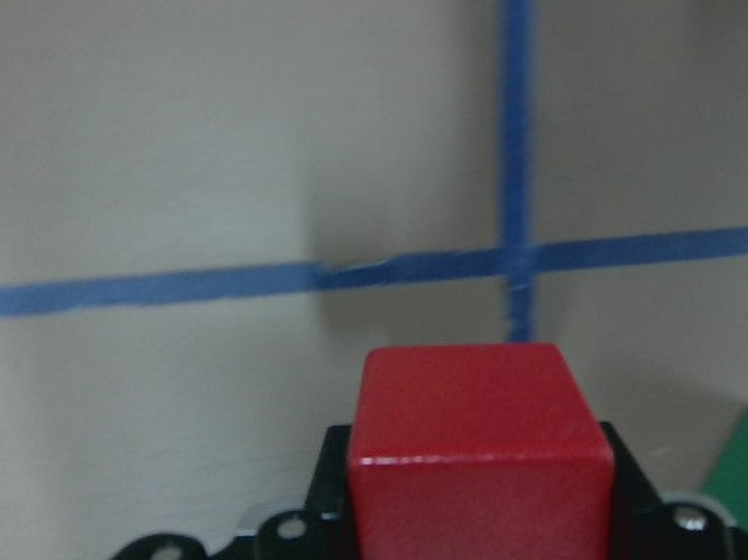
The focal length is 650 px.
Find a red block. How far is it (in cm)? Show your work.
Pixel: (479, 455)
Opposite edges: (349, 452), (610, 452)
Apparent size = 610 - 349 = 261 px
Physical size ≈ 4.8 cm
Distance = focal length * physical size / apparent size = 650 * 4.8 / 261 = 12.0 cm
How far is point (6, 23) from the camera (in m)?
0.19
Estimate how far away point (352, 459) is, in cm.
11.9
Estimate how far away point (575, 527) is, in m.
0.12
